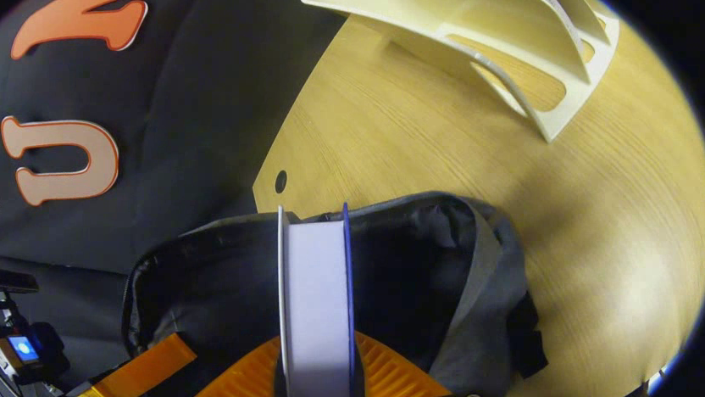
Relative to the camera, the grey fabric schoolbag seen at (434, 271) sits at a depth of 26.5 centimetres.
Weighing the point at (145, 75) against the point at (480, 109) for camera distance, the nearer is the point at (480, 109).
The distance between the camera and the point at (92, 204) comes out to 40.4 centimetres.
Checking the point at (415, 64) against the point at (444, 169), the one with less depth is the point at (444, 169).
